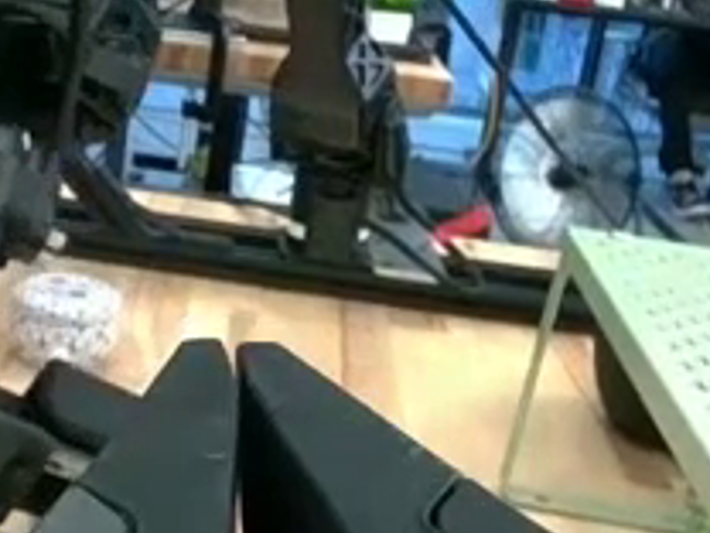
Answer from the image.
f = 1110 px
the spot at (226, 271) depth value	0.8 meters
the spot at (483, 131) depth	3.7 meters
distance the spot at (605, 421) to the spot at (407, 52)	1.3 meters
nearer of the spot at (407, 52) and the spot at (585, 83)	the spot at (407, 52)
straight-line distance the spot at (619, 66) to the spot at (380, 278)	3.3 meters
nearer item, the spot at (605, 421) vs the spot at (380, 278)	the spot at (605, 421)
distance camera to the spot at (619, 66)	3.9 meters
